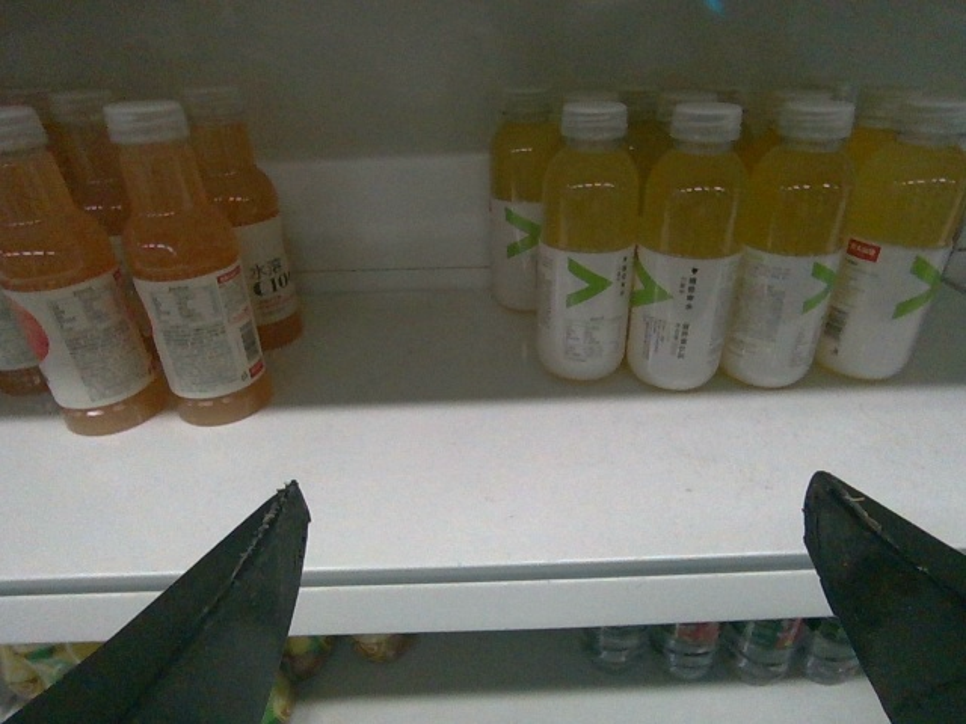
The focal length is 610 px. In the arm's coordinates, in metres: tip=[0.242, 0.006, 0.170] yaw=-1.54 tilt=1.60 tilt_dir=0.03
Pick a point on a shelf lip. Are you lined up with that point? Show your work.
Shelf lip: at (529, 596)
Going straight down, the gripper lands: below the picture
Offset right in the picture ≈ 0.005 m
Offset up in the picture ≈ 0.139 m
Picture right, in the arm's axes = (cos(yaw), sin(yaw)) = (cos(-1.54), sin(-1.54)) = (0.031, -1.000)
Picture up, in the arm's axes = (-sin(yaw), cos(yaw)) = (1.000, 0.031)
Move = offset right × picture right + offset up × picture up = 0.005 × (0.031, -1.000) + 0.139 × (1.000, 0.031) = (0.139, -0.001) m
Goal = tip + move = (0.242, 0.006) + (0.139, -0.001) = (0.381, 0.005) m
Distance to move = √(0.139² + (-0.001)²) = 0.139 m
Lined up (within 0.02 m)? 0.139 ≥ 0.02, so no
